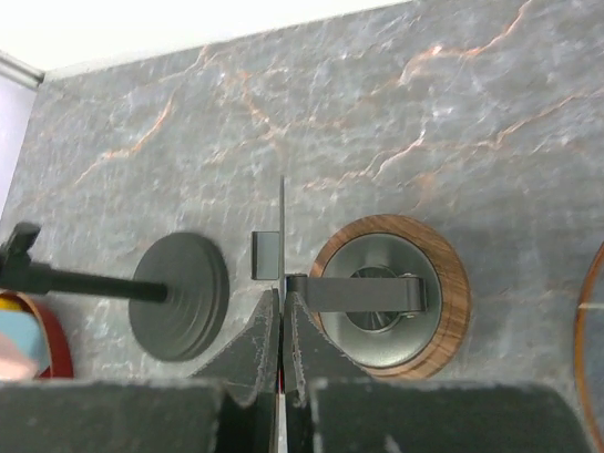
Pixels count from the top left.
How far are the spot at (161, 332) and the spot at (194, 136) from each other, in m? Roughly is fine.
0.19 m

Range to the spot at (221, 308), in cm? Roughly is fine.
34 cm

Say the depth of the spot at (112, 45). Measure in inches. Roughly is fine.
21 in

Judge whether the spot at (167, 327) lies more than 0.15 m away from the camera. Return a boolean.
true

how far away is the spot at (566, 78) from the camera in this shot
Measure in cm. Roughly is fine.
25 cm

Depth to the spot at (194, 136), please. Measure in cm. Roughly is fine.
42 cm

